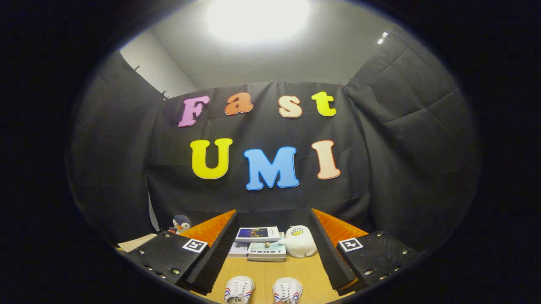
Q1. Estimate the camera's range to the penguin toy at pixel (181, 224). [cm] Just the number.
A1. 50.1

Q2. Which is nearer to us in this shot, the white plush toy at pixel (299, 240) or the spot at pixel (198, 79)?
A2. white plush toy at pixel (299, 240)

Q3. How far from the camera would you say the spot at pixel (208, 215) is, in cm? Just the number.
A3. 84.9

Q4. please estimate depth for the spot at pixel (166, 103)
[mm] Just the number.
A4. 994

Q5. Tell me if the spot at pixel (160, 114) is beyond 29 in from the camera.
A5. yes

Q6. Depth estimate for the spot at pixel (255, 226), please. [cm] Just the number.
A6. 85.5

